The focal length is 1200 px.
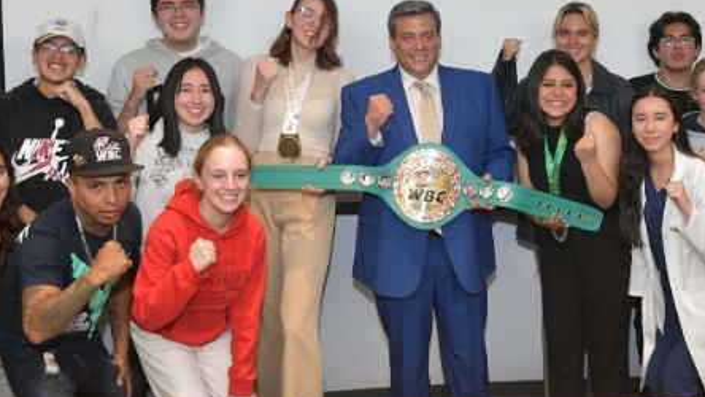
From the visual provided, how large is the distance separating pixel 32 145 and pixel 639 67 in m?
2.80

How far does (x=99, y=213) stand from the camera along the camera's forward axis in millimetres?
3733

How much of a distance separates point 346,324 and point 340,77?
1372mm

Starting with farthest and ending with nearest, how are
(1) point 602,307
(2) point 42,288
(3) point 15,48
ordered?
(3) point 15,48
(1) point 602,307
(2) point 42,288

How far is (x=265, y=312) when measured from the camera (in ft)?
16.4

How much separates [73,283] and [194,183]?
612 millimetres

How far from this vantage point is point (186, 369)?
391 centimetres

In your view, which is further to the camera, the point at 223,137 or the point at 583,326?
the point at 583,326

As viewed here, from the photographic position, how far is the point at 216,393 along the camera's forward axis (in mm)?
3972

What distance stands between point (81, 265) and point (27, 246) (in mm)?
162

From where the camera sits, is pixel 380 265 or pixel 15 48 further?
pixel 15 48

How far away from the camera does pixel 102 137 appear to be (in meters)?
3.83

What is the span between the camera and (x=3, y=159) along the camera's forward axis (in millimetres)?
3903

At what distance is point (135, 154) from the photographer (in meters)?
4.68

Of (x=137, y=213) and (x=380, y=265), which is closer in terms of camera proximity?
(x=137, y=213)

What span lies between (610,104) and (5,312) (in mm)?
2515

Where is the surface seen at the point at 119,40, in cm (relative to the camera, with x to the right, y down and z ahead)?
(-103, -71, 554)

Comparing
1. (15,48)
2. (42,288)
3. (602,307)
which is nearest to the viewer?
(42,288)

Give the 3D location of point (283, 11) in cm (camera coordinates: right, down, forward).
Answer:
(-31, -85, 559)

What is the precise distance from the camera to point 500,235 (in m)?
5.81

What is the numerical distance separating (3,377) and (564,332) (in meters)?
2.02

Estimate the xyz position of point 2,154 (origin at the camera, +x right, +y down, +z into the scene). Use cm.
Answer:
(-109, -14, 391)

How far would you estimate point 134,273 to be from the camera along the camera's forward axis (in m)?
4.03
